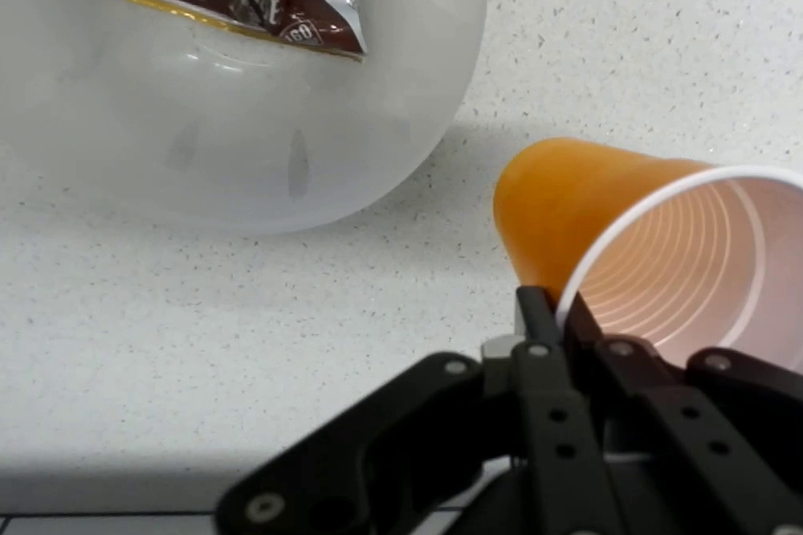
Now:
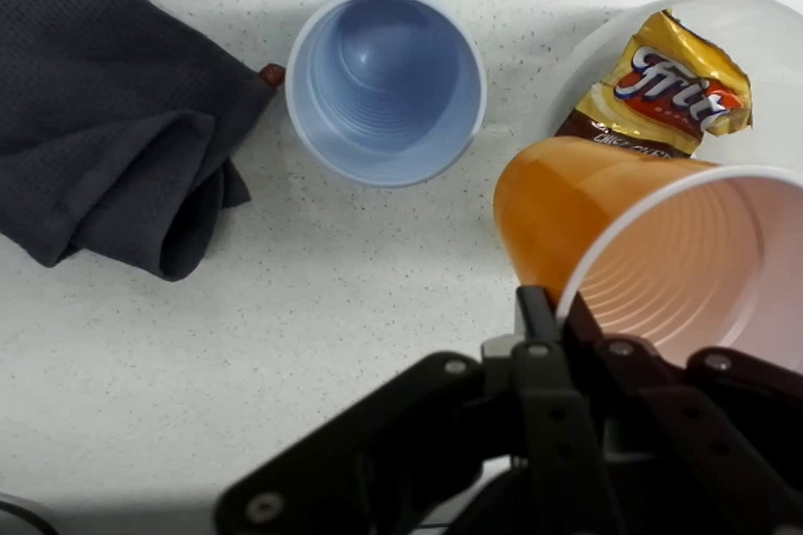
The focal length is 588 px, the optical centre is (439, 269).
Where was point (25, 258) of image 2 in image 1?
out of view
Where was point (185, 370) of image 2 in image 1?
out of view
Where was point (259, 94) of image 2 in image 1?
out of view
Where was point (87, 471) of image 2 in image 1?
out of view
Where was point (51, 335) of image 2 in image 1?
out of view
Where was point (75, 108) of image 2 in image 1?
out of view
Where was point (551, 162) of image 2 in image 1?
moved
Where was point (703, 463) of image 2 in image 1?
on the gripper
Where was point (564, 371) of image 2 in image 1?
on the gripper
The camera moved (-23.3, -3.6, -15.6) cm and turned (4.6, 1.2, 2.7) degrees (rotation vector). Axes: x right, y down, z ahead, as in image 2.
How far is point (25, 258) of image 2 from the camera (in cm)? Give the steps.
In image 1: out of view, so can't triangulate
Estimated depth ~ 44.0 cm
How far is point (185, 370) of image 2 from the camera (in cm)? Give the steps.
In image 1: out of view, so can't triangulate
Estimated depth ~ 50.6 cm
